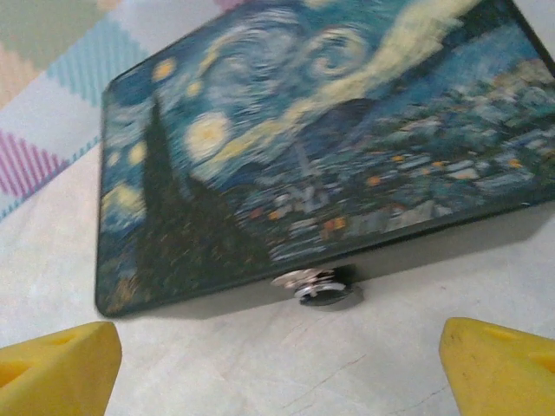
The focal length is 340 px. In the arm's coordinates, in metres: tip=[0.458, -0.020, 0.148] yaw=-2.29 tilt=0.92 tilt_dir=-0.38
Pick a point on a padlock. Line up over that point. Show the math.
Padlock: at (316, 287)
Going straight down, the gripper lands at: (368, 342)
Error right in the picture ~ -0.013 m
Error up in the picture ~ 0.025 m
Picture right, in the arm's axes = (cos(yaw), sin(yaw)) = (cos(-2.29), sin(-2.29)) = (-0.659, -0.752)
Picture up, in the arm's axes = (-sin(yaw), cos(yaw)) = (0.752, -0.659)
Move = error right * picture right + error up * picture up = -0.013 * (-0.659, -0.752) + 0.025 * (0.752, -0.659) = (0.027, -0.007) m
Goal = tip + move = (0.458, -0.020) + (0.027, -0.007) = (0.485, -0.027) m
Distance to move = sqrt(0.027**2 + (-0.007)**2) = 0.028 m
Lined up before the move (within 0.02 m)? 0.028 >= 0.02, so no
